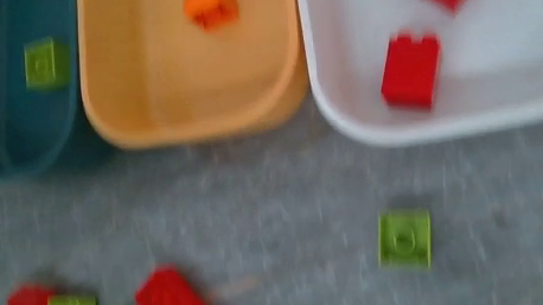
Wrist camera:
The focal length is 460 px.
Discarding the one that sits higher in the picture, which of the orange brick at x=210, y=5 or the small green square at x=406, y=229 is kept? The small green square
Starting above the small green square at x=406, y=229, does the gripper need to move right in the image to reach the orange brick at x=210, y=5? No
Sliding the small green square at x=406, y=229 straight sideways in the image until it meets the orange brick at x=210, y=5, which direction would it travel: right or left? Left
